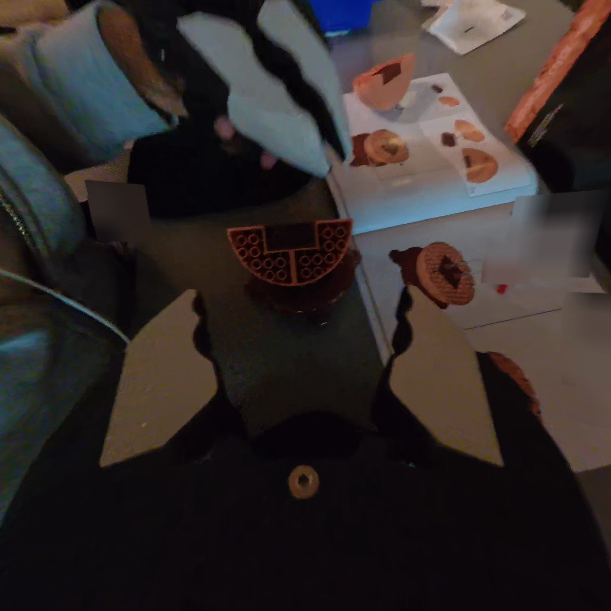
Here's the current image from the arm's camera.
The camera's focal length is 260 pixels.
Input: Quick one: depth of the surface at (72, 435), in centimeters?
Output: 6.0 centimeters
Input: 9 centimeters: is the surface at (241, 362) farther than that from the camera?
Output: yes
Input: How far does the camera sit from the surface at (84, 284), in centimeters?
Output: 17.4 centimeters
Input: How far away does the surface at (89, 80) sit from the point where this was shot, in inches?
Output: 6.3 inches
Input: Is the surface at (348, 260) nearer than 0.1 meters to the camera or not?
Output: no
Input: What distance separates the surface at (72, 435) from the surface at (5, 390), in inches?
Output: 3.9 inches
